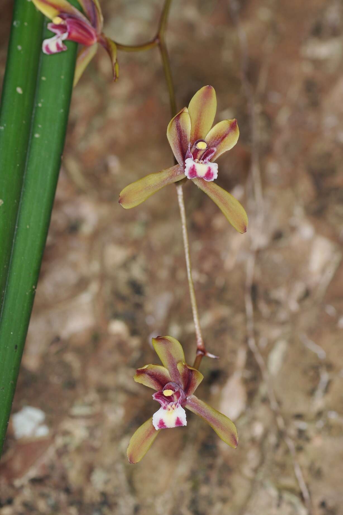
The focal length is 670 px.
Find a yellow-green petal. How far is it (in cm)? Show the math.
Pixel: (149, 186)
Edges: (119, 202), (183, 168)
Apparent span = √((183 - 119)² + (202 - 168)²) = 72 px
Real span ≈ 2.0 cm
Distance = focal length × real span / apparent span = 670 × 2.0 / 72 = 18.6 cm
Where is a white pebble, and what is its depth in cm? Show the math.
Pixel: (29, 422)
Edges: (12, 422), (47, 426)
Apparent span = √((47 - 12)² + (426 - 422)²) = 35 px
Real span ≈ 1.3 cm
Distance = focal length × real span / apparent span = 670 × 1.3 / 35 = 24.9 cm
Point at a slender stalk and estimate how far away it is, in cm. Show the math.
Pixel: (188, 269)
Edges: (177, 184), (202, 353)
Apparent span = √((202 - 177)² + (353 - 184)²) = 171 px
Real span ≈ 5.0 cm
Distance = focal length × real span / apparent span = 670 × 5.0 / 171 = 19.6 cm
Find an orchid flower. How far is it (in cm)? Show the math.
Pixel: (195, 157)
Edges: (134, 206), (213, 89)
Apparent span = √((213 - 134)² + (206 - 89)²) = 141 px
Real span ≈ 4.0 cm
Distance = focal length × real span / apparent span = 670 × 4.0 / 141 = 19.0 cm
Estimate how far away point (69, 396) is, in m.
0.26
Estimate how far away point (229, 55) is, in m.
0.30
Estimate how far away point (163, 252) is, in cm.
27.8
